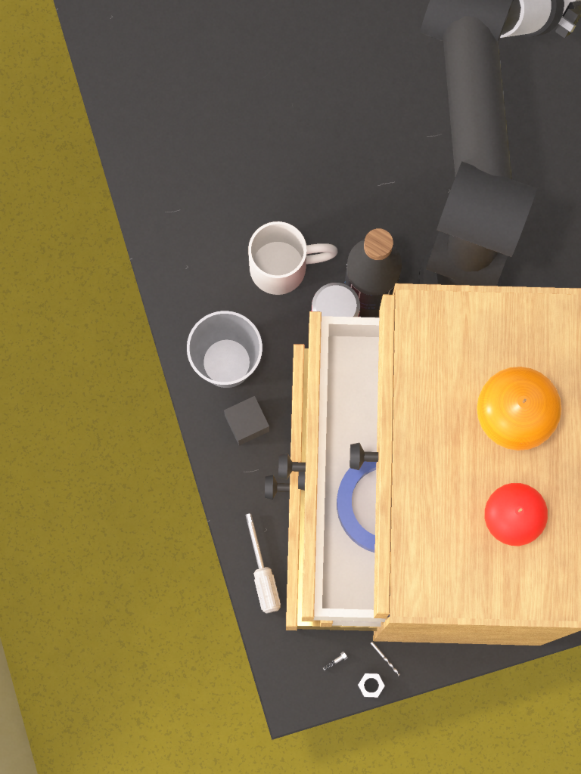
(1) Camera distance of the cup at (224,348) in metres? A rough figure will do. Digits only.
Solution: 2.2
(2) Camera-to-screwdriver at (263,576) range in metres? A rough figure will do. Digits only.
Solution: 2.2
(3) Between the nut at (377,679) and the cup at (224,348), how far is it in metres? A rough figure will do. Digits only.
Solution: 0.4
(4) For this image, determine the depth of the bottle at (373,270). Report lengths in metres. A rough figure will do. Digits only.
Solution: 2.1
